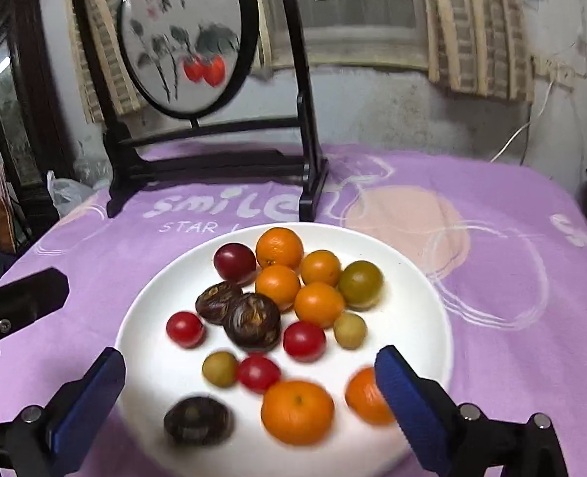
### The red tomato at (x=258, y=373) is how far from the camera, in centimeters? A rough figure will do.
About 17 cm

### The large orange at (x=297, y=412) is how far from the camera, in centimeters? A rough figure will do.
About 14 cm

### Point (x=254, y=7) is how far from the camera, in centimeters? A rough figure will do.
About 24 cm

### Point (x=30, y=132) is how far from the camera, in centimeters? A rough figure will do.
About 96 cm

